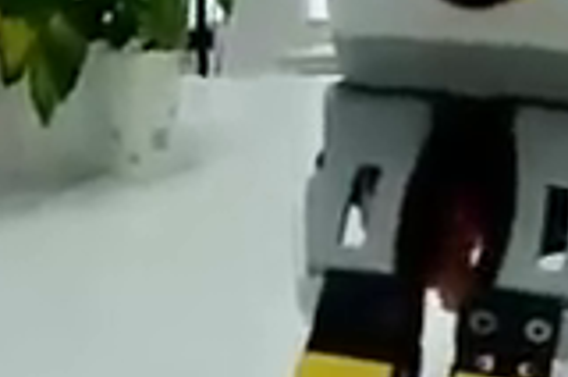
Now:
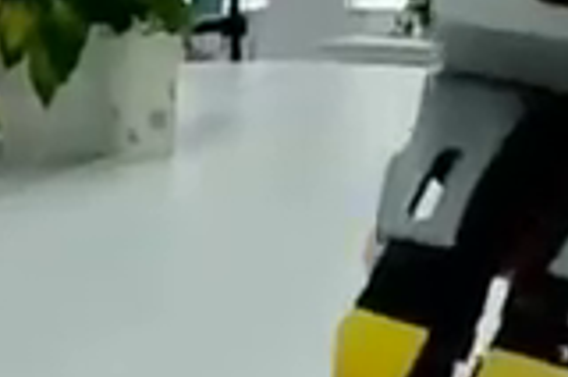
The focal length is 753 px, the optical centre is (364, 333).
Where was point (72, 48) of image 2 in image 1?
[72, 65]
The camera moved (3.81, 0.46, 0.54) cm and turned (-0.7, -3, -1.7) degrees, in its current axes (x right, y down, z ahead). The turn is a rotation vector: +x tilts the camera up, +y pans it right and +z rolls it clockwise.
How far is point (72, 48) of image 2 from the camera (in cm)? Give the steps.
Match in image 1: (72, 65)
Lens distortion: too large to triangulate
Depth by eye ≈ 57.1 cm
